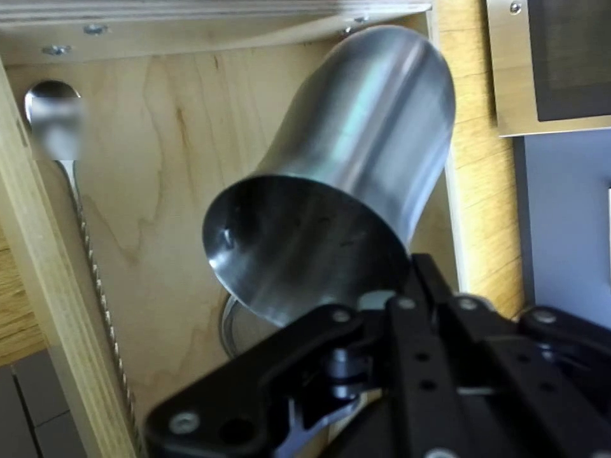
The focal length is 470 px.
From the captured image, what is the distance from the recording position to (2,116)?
167mm

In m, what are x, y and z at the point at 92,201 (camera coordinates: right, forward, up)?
(-0.119, 0.265, 0.015)

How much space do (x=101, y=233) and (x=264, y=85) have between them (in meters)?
0.14

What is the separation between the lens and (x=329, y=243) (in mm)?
200

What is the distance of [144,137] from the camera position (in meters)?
0.28

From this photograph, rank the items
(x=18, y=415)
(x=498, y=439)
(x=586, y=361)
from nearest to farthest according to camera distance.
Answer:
(x=498, y=439) → (x=586, y=361) → (x=18, y=415)

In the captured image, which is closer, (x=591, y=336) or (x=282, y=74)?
(x=591, y=336)

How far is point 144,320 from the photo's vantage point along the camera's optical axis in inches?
11.44

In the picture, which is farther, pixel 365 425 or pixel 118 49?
pixel 118 49

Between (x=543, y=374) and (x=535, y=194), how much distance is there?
5.245ft

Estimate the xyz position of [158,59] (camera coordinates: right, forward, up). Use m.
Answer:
(-0.087, 0.279, 0.100)

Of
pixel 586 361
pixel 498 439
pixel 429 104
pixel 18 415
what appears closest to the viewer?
pixel 498 439

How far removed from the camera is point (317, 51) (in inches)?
13.58

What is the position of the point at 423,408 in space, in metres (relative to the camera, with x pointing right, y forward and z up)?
(0.020, 0.078, -0.030)

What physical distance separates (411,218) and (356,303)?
50 millimetres

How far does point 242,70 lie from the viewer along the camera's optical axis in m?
0.31

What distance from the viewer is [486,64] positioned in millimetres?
1431

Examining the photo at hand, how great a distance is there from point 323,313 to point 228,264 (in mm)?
65

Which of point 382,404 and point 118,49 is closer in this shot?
point 382,404

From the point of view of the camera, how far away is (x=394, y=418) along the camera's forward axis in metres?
0.08

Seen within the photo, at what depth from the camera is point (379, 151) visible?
0.488 feet

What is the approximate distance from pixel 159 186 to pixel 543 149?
56.50 inches

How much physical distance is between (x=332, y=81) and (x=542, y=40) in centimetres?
137.0
